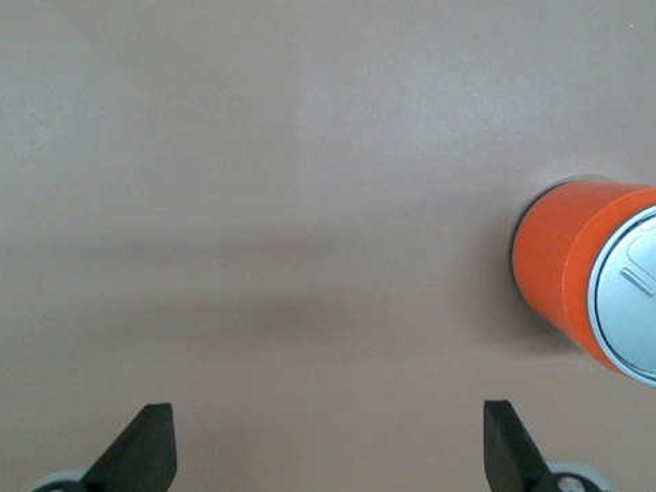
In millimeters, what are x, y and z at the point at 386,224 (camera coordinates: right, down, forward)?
(72, -26, 635)

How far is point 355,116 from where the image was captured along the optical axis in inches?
24.26

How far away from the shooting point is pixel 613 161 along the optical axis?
60.0 centimetres

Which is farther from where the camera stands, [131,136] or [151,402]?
[151,402]

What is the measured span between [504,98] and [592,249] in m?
0.240

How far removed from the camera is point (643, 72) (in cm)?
57.9

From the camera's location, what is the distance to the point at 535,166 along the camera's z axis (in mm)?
609

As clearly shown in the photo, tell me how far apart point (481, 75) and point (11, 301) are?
643 mm

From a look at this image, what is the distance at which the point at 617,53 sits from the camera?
578mm

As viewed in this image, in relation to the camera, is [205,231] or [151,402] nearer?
[205,231]

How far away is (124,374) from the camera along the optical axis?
69.5cm

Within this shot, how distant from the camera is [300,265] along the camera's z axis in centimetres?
65.2

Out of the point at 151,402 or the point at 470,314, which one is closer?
the point at 470,314

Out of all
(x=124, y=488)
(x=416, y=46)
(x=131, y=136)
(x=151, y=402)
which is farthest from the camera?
(x=151, y=402)

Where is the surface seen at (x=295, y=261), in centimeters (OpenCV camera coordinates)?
(-3.9, 1.8, 65.2)

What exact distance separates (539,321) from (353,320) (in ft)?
0.758

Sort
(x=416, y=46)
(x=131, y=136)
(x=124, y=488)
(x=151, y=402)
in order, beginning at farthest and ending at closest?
(x=151, y=402) > (x=131, y=136) > (x=416, y=46) > (x=124, y=488)

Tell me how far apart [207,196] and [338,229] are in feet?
0.540

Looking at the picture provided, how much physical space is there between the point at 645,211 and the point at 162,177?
521 mm

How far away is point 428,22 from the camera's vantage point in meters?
0.591

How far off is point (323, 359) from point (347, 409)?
2.86 inches

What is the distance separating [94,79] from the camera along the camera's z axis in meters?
0.634

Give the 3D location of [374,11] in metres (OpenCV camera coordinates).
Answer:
(0.054, -0.273, 0.594)
